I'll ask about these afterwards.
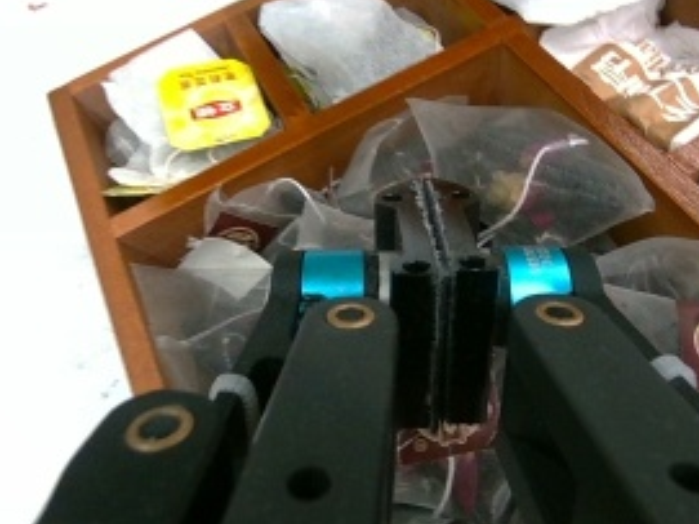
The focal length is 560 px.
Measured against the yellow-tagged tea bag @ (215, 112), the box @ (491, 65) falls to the right in the image.
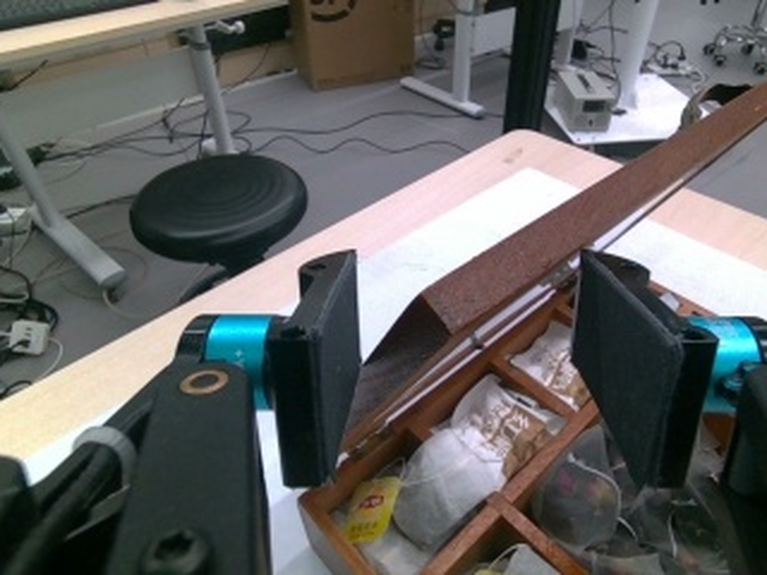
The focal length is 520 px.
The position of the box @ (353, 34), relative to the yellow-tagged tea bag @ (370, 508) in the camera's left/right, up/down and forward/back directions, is 27.6 centimeters to the left, 123.4 centimeters up and 209.6 centimeters forward.
